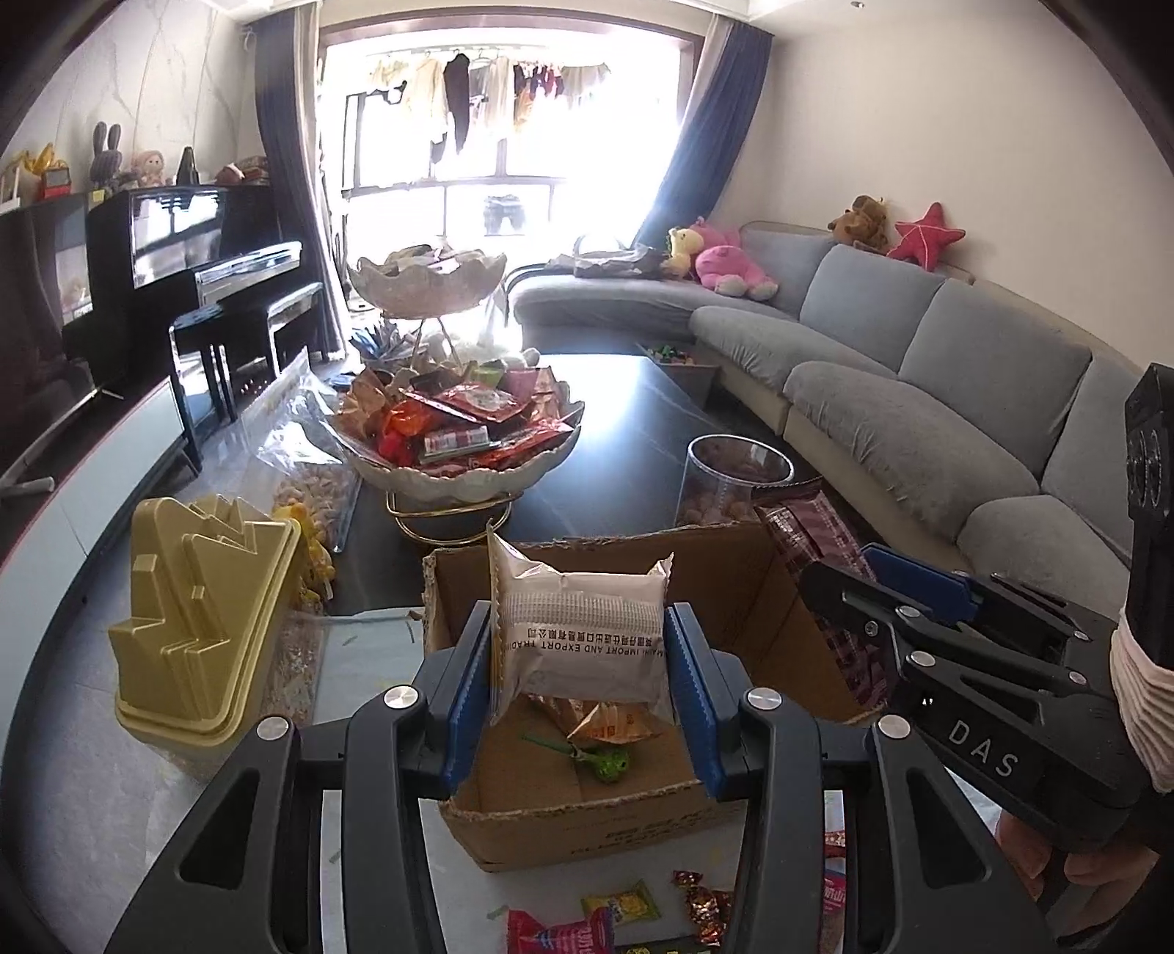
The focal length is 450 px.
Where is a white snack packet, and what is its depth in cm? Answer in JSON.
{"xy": [569, 634], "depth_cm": 10.3}
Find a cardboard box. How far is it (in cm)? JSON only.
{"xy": [548, 823], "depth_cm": 13.1}
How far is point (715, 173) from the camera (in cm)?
212.7
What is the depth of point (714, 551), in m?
0.278
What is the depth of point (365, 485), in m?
0.541
